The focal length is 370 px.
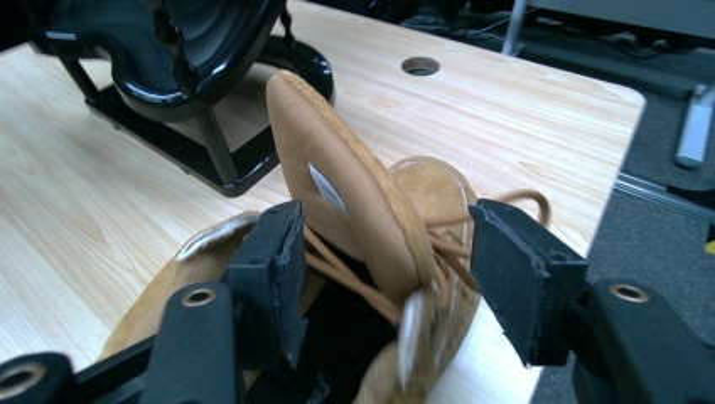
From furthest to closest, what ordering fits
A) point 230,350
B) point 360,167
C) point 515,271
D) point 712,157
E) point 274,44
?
point 712,157 > point 274,44 > point 360,167 > point 515,271 > point 230,350

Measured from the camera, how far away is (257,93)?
446 mm

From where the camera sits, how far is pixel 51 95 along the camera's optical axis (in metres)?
0.468

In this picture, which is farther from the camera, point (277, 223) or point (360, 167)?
point (360, 167)

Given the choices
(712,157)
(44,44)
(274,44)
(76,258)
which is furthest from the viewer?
(712,157)

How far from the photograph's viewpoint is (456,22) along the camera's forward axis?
1860 millimetres

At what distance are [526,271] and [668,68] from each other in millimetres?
2089

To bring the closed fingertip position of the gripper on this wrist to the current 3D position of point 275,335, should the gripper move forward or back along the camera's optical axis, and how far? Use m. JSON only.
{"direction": "back", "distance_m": 0.039}

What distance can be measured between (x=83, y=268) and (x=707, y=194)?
58.90 inches

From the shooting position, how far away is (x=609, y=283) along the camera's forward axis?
6.6 centimetres

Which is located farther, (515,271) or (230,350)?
(515,271)

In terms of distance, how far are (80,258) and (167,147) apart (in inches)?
5.16

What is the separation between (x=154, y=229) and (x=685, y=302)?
3.945ft

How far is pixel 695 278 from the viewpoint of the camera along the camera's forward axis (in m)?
0.965

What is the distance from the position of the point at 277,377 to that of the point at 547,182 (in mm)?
277

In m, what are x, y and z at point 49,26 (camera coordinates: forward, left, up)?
(0.352, 0.296, 0.170)

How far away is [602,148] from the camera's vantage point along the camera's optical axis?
1.177ft

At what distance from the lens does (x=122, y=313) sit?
0.268 m

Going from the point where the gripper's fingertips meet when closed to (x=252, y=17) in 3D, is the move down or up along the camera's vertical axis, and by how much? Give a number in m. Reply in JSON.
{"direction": "up", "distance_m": 0.143}

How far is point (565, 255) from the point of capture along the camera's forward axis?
71mm

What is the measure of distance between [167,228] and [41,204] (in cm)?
13.7

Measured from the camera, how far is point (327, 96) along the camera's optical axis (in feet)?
1.363

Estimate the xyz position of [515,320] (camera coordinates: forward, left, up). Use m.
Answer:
(0.080, -0.035, -0.026)

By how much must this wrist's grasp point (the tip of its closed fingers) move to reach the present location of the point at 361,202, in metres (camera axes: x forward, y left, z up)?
(0.004, 0.007, 0.006)

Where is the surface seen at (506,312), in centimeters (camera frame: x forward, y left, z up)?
(8.4, -3.4, -2.5)

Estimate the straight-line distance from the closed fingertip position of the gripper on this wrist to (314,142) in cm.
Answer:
4.4
